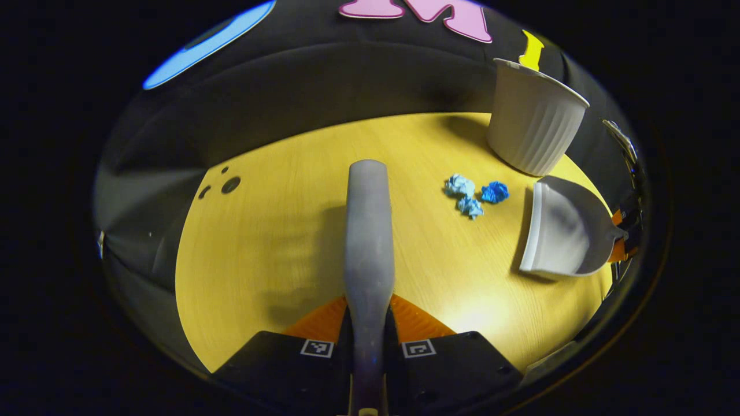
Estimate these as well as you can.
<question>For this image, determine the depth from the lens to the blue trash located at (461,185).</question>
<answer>About 9.8 inches</answer>
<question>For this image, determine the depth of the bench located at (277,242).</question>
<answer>About 9.4 inches</answer>
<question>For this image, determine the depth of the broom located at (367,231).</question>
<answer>About 4.9 inches</answer>
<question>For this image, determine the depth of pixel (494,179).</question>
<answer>About 11.1 inches</answer>
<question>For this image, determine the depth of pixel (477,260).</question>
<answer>About 7.9 inches</answer>
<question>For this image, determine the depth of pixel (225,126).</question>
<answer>About 10.6 inches</answer>
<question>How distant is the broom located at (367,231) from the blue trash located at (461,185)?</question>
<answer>About 7.8 inches</answer>
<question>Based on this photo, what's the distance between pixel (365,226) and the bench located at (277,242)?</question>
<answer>About 7.0 inches</answer>
